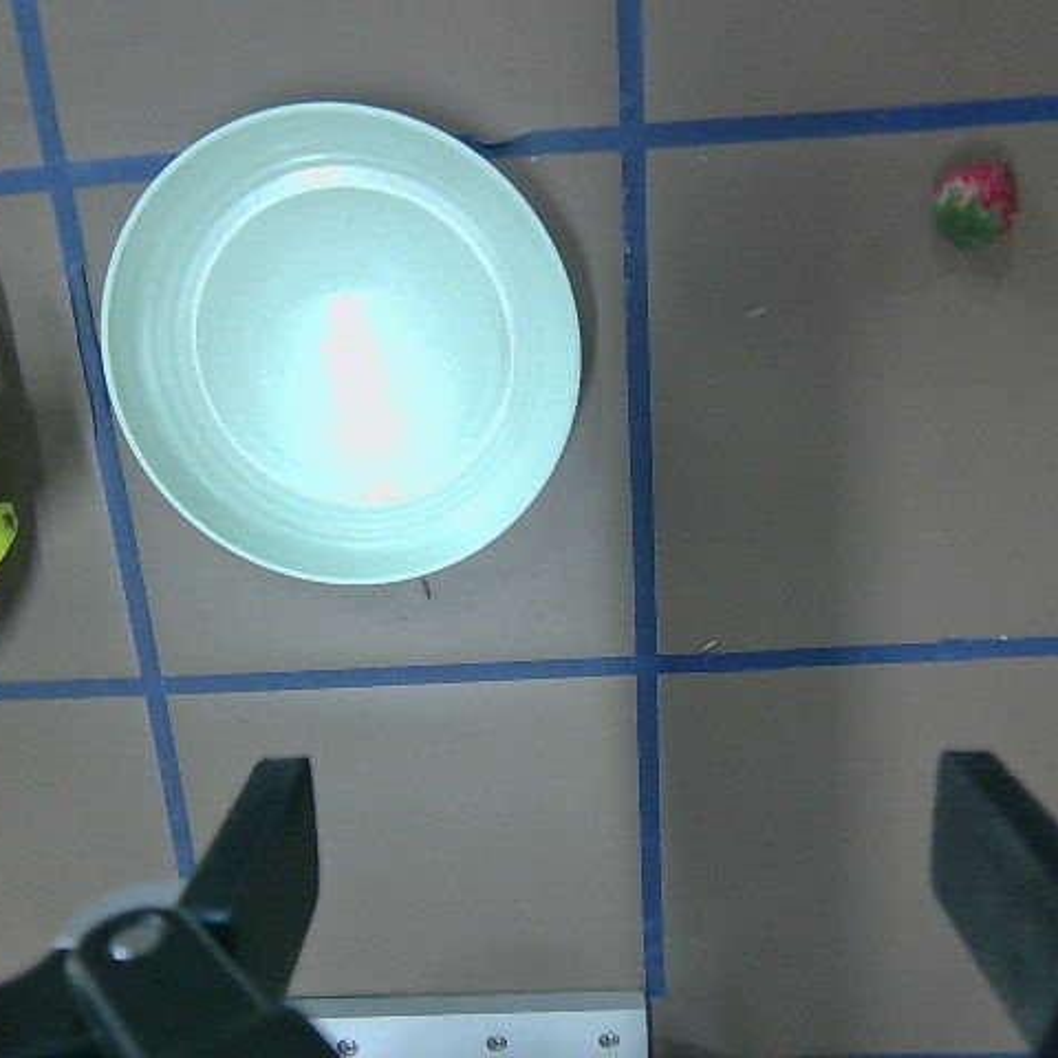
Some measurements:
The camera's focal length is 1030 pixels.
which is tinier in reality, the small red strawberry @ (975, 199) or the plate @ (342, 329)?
small red strawberry
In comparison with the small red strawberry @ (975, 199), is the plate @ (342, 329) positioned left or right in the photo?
left
